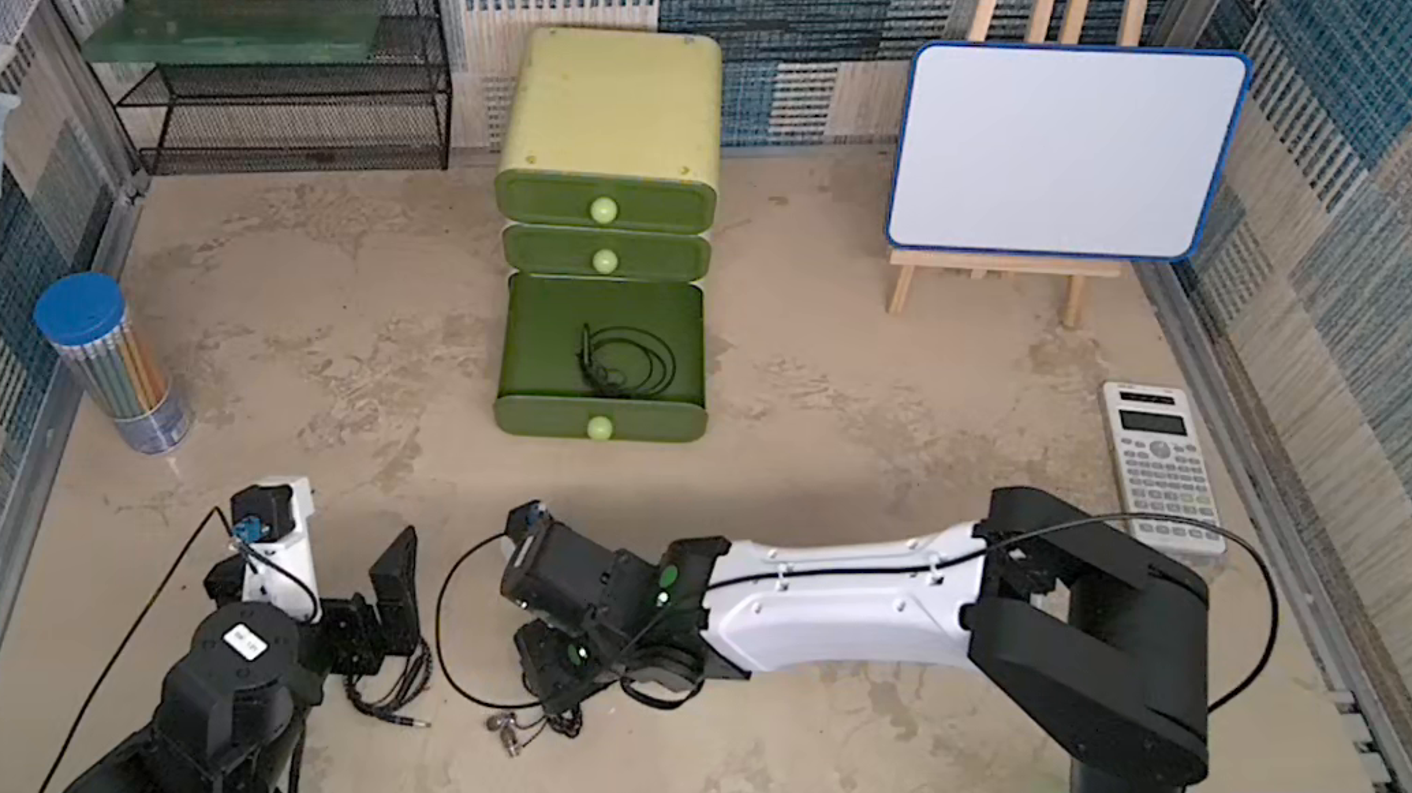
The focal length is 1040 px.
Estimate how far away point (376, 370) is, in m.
1.047
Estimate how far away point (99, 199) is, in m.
1.222
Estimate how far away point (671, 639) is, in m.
0.616
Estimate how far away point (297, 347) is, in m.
1.066
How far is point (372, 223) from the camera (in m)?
1.172
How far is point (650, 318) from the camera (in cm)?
103.3
